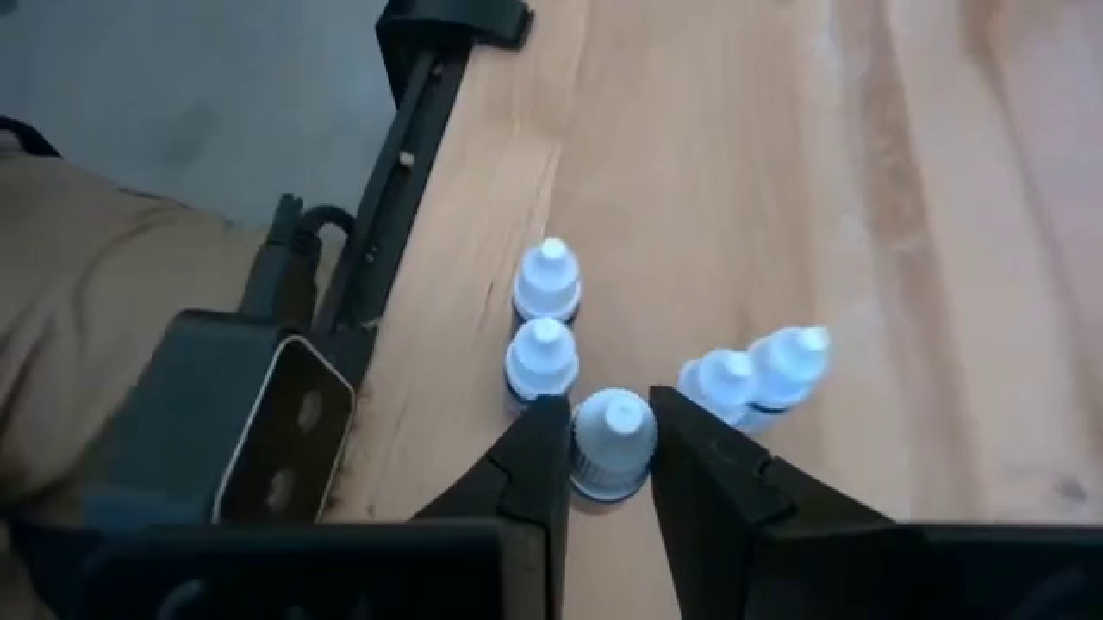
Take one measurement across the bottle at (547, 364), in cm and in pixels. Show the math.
True span: about 1.8 cm
Edges: (505, 368), (578, 362)
Span in the image = sqrt((578 - 505)^2 + (368 - 362)^2) = 73 px
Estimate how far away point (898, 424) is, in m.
0.17
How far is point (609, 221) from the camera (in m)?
0.20
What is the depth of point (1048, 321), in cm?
19.1
